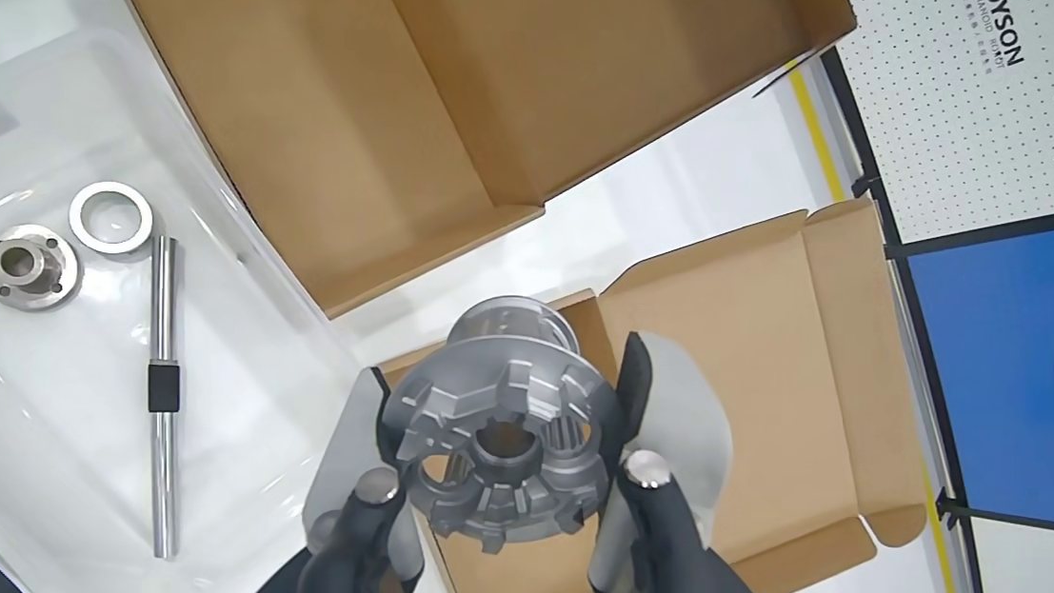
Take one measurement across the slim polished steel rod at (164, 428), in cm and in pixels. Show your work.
Real size ≈ 22.6 cm
Edge pixels: (164, 235), (164, 558)
Size in the image = 558 − 235 = 323 px
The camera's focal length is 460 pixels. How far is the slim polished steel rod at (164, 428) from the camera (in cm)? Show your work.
Depth = focal length × real size / size in the image = 460 × 22.6 / 323 = 32.2 cm
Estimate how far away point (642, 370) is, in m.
0.107
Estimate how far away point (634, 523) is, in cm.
8.1
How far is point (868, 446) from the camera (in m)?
0.445
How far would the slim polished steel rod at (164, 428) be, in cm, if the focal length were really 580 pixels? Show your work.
Depth = focal length × real size / size in the image = 580 × 22.6 / 323 = 40.6 cm
